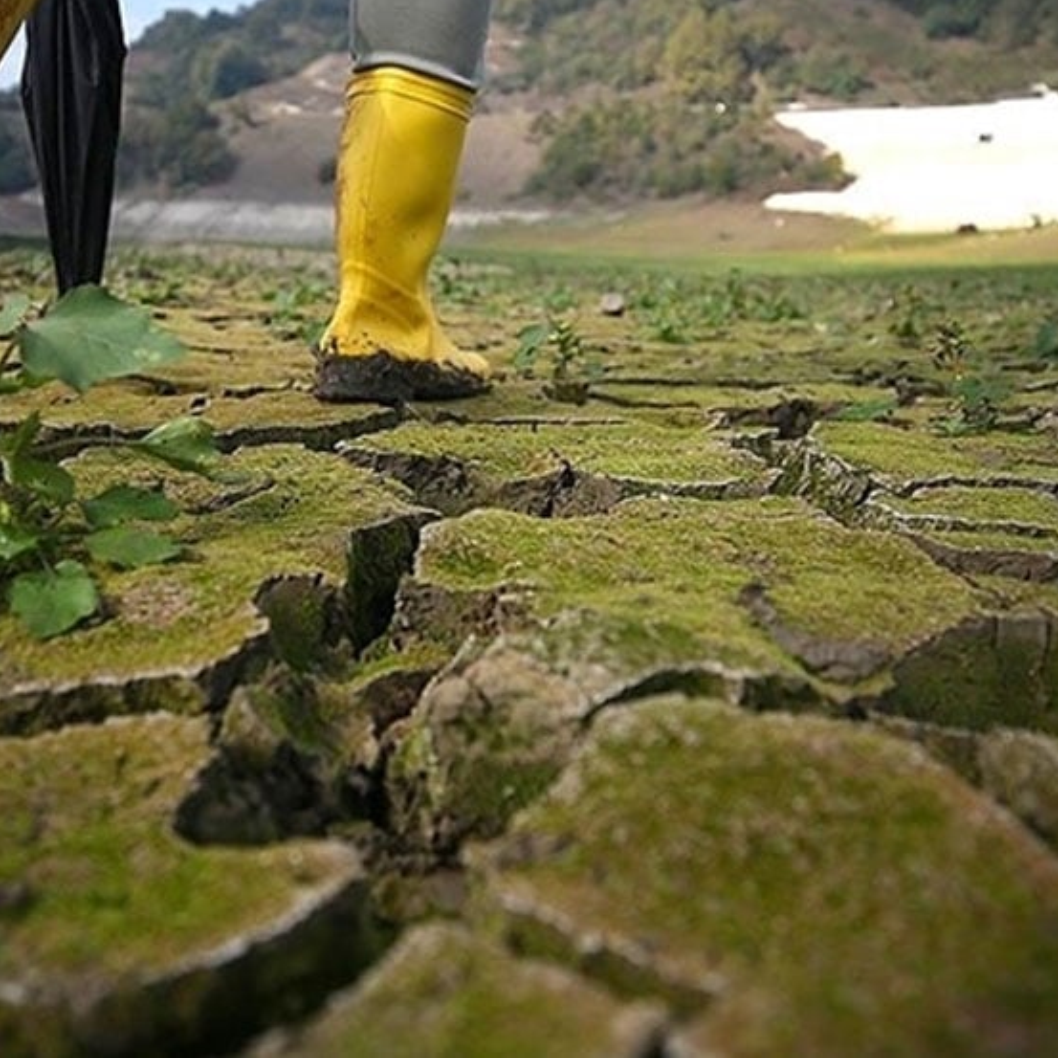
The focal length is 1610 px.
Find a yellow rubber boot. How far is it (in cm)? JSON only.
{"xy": [395, 243], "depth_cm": 162.4}
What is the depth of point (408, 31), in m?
1.605
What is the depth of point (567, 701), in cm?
78.5
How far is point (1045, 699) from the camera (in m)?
0.897
